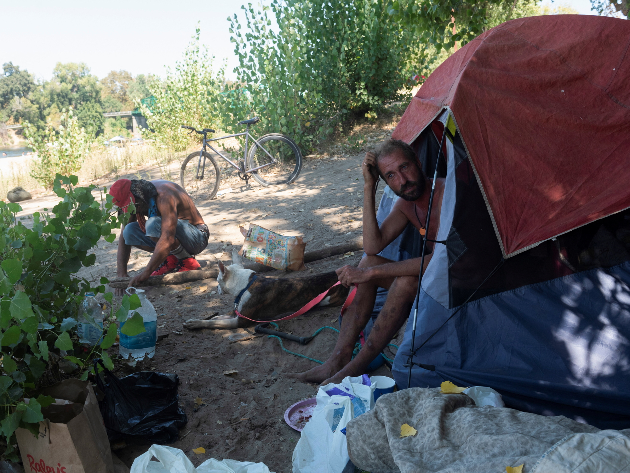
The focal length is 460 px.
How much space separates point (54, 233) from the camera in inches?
87.7

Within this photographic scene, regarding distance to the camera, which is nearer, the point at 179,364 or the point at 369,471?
the point at 369,471

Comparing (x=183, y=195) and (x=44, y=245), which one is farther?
(x=183, y=195)

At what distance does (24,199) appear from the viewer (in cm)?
1196

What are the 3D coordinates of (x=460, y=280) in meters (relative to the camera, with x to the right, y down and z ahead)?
(0.72, 0.22, 2.26)

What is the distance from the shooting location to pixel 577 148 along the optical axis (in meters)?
2.17

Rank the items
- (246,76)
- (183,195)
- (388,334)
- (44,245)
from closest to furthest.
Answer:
(44,245) → (388,334) → (183,195) → (246,76)

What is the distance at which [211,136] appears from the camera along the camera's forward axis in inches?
402

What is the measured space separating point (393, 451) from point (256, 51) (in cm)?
820

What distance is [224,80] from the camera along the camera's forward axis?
1050cm

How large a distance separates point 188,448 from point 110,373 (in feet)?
1.69

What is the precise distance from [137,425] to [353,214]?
4.16m

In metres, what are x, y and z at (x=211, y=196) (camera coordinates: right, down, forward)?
(-1.88, -0.72, 8.25)

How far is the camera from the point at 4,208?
2.23 meters

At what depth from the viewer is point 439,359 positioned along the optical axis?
227 cm

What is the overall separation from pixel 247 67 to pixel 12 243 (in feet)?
24.4

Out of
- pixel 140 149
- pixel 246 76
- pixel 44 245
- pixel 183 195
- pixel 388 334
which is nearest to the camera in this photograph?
pixel 44 245

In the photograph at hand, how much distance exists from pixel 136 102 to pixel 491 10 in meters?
11.0

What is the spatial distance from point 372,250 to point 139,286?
2406 millimetres

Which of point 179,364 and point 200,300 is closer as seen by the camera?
point 179,364

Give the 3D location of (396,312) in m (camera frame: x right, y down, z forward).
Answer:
(0.46, 0.43, 2.59)

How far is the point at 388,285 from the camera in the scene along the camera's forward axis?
2876 millimetres

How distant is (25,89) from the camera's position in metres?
61.9
